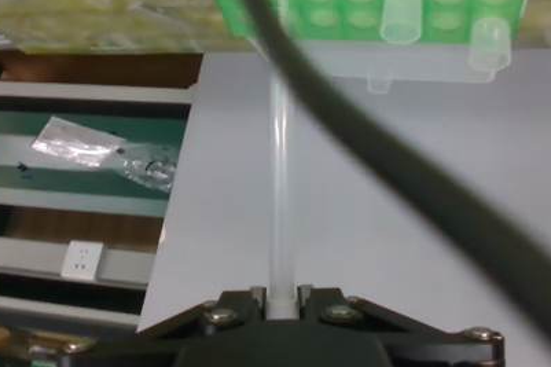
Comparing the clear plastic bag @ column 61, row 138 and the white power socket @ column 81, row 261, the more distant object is the white power socket.
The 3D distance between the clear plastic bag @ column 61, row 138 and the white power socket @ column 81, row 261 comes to 19.3 in.
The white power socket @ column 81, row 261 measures 3.3 in across.
